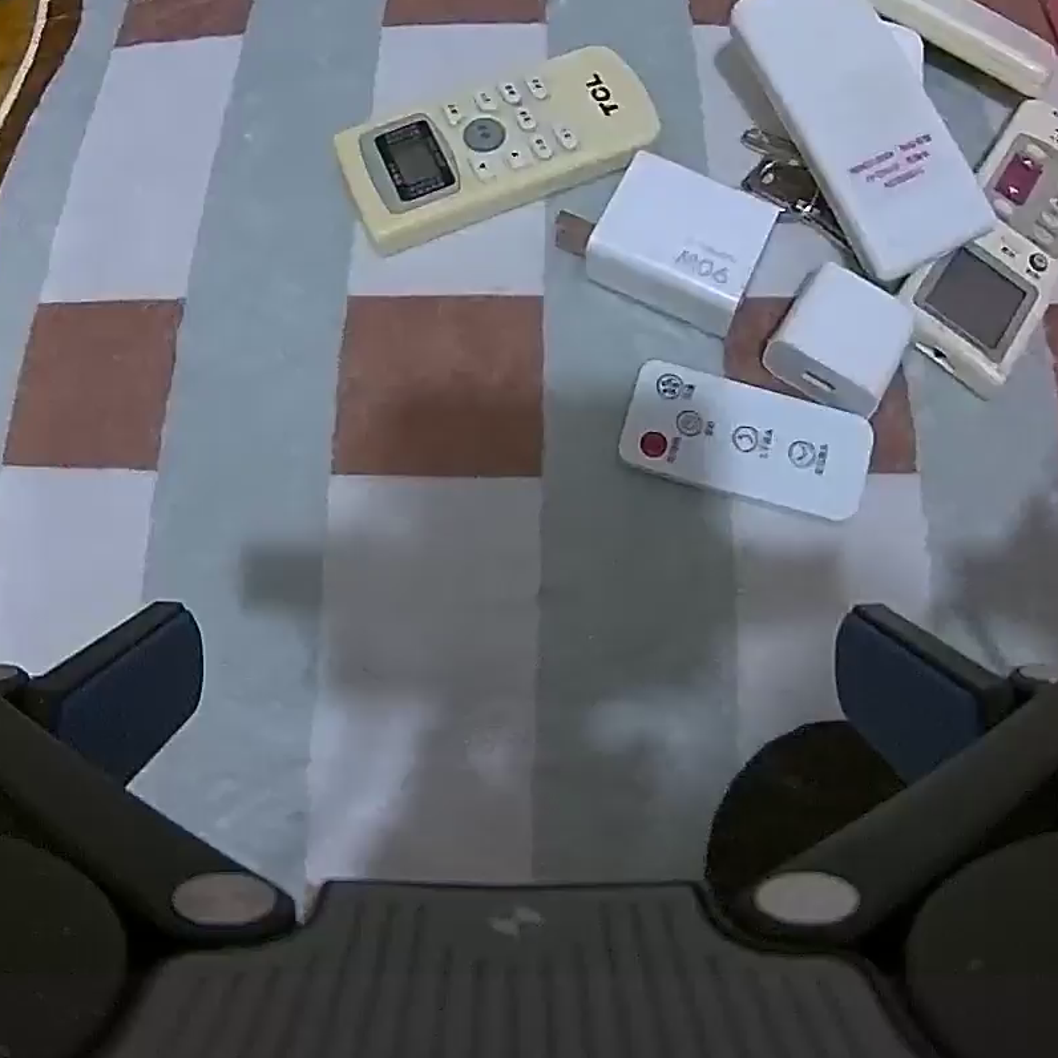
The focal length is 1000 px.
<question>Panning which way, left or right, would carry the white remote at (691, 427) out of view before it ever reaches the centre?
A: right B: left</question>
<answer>B</answer>
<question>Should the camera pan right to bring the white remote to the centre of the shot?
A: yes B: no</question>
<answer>A</answer>
